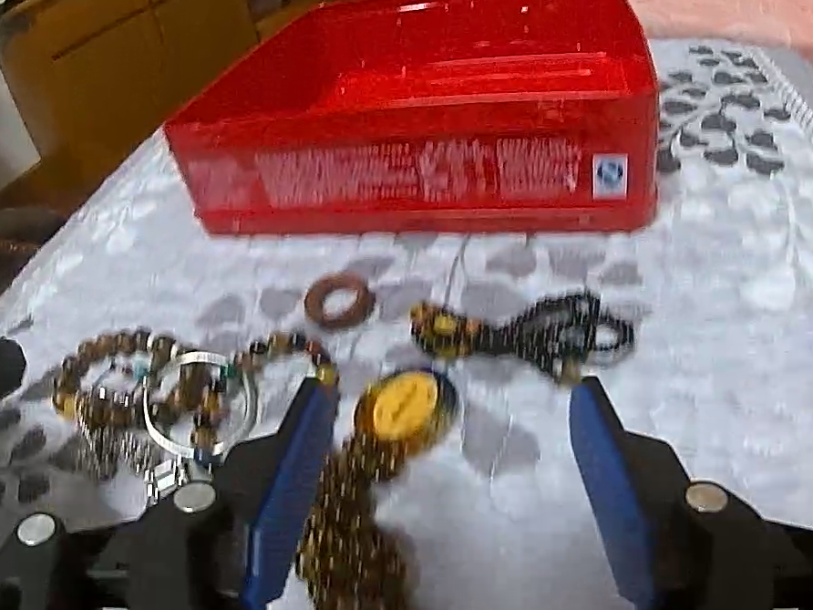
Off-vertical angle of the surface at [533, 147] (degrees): 0
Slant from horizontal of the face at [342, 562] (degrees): 9
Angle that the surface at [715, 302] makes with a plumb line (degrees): 90
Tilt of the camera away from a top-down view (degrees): 47
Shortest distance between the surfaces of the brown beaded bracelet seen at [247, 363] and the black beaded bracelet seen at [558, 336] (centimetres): 3.2
